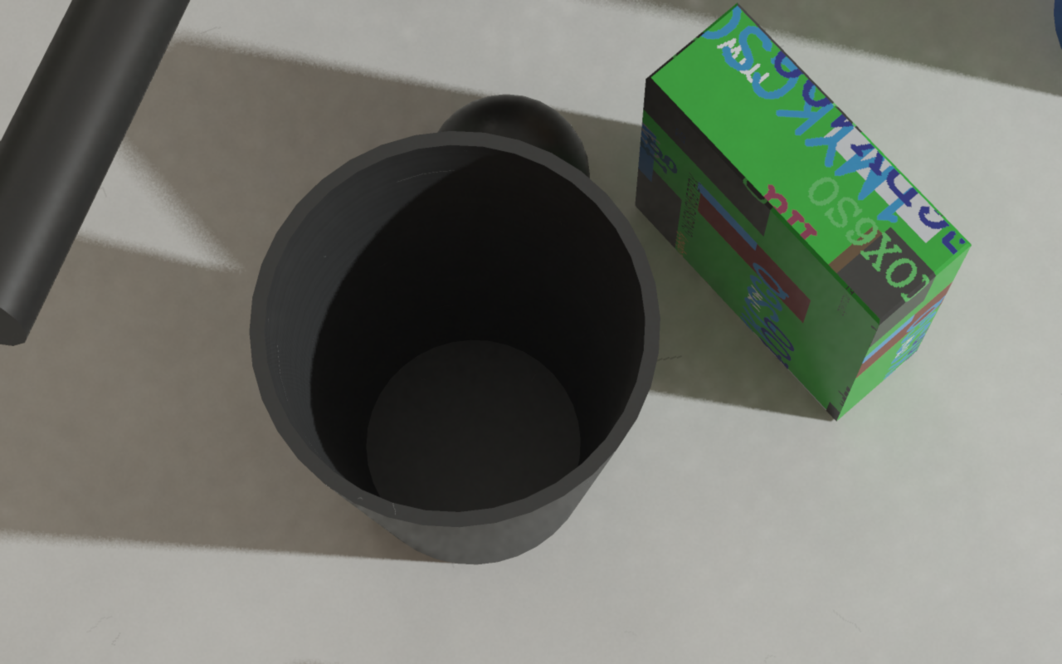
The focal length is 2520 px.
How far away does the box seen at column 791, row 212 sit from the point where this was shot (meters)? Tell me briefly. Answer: Looks like 0.527 meters.
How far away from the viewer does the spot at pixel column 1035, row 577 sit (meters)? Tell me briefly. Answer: The camera is 0.593 meters from the spot at pixel column 1035, row 577.
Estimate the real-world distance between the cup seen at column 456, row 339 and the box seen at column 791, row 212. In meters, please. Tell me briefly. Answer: They're about 0.110 meters apart.
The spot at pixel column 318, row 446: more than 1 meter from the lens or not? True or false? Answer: false
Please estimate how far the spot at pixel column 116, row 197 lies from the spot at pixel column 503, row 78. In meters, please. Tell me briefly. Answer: Close to 0.100 meters.
